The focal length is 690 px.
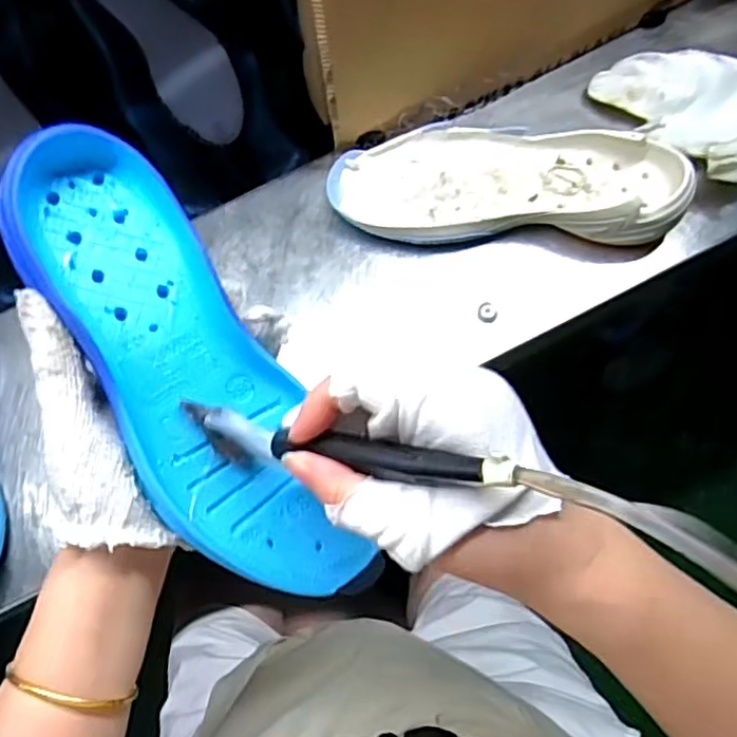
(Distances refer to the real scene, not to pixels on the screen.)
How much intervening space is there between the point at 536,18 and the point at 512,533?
49.3cm

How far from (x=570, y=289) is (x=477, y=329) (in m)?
0.083

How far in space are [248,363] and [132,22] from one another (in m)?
0.508

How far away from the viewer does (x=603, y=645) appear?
0.268 meters

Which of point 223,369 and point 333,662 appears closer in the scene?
point 223,369

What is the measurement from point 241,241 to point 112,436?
32.2 cm

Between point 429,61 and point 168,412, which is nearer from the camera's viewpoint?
point 168,412

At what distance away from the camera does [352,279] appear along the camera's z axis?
23.48 inches

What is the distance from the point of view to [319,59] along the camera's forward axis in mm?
511

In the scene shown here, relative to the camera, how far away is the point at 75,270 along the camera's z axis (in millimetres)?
320

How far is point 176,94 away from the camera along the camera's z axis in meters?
0.686

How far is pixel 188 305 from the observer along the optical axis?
33.9 cm

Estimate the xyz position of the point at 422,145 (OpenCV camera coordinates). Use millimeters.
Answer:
(46, -193, 614)

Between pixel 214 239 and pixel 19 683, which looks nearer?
pixel 19 683

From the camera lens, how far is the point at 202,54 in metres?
0.678

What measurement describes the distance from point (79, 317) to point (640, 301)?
1.089 m

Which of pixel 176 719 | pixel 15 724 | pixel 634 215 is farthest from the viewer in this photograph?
pixel 176 719

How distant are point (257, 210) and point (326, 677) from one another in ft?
1.292

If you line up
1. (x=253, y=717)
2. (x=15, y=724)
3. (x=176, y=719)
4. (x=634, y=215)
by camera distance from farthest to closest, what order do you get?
(x=176, y=719) → (x=634, y=215) → (x=253, y=717) → (x=15, y=724)

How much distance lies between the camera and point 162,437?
1.062 ft

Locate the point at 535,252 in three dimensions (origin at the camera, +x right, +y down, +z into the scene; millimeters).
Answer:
(141, -97, 601)

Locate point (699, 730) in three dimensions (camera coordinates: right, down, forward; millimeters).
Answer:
(130, 142, 271)

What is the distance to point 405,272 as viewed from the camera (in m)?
0.600
